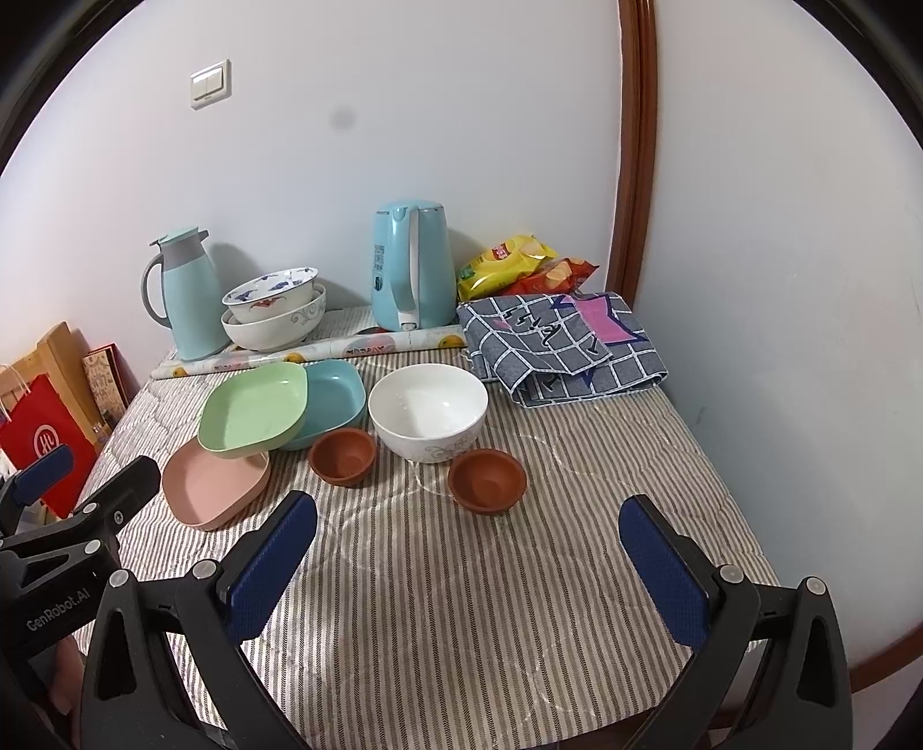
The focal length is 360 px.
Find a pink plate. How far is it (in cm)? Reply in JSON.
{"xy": [206, 490], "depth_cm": 31.6}
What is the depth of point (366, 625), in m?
0.231
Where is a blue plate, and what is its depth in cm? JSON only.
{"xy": [334, 383], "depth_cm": 45.7}
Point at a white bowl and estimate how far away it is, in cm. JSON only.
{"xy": [427, 412], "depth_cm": 40.2}
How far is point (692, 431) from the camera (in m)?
0.542
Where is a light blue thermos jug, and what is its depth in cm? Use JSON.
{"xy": [398, 269], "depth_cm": 44.1}
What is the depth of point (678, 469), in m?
0.353
